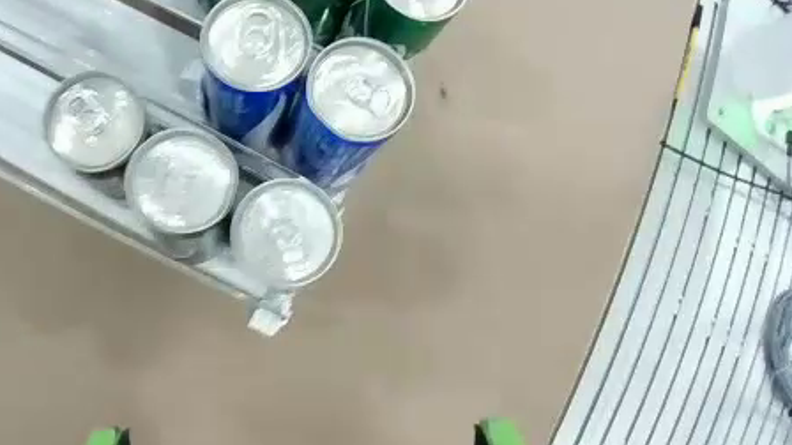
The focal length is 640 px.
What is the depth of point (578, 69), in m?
0.469
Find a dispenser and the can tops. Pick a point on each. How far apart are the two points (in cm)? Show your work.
Dispenser: pixel (4, 6), depth ≈ 40.6 cm
Can tops: pixel (287, 230), depth ≈ 30.0 cm
Gap across the image ≈ 26.7 cm
Depth gap = 40.6 − 30.0 = 10.6 cm
Total distance = √(gap across the image² + depth gap²) = √(26.7² + 10.6²) = 28.7 cm
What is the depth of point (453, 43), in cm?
45.5
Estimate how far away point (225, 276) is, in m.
0.399
